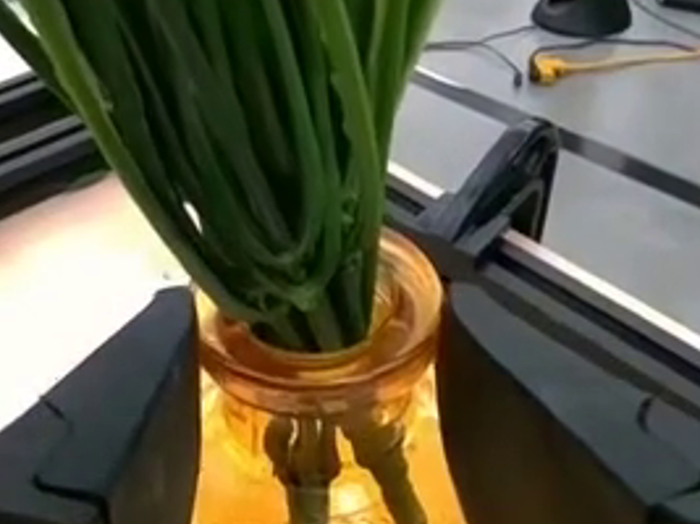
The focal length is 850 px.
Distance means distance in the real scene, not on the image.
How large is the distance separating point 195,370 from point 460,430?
0.030m

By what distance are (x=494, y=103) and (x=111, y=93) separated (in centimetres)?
223.4

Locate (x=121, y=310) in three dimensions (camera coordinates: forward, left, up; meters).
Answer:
(0.285, 0.079, -0.017)

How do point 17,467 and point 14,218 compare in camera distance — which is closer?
point 17,467

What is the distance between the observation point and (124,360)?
0.267ft

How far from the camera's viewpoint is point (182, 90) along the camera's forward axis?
7.6 cm

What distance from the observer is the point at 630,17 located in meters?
2.599

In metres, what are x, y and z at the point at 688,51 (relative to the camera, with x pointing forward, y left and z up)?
(2.442, -0.927, 0.592)

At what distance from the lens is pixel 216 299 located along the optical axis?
0.296 ft

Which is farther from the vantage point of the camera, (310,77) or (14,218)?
(14,218)

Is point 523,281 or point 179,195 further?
point 523,281

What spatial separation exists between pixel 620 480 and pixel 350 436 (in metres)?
0.038

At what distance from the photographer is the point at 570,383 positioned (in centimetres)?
8.1

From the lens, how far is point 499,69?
7.794ft

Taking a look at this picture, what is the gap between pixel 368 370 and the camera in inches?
3.77

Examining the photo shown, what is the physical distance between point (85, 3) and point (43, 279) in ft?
0.798

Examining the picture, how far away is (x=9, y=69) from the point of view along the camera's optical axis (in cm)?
39.8
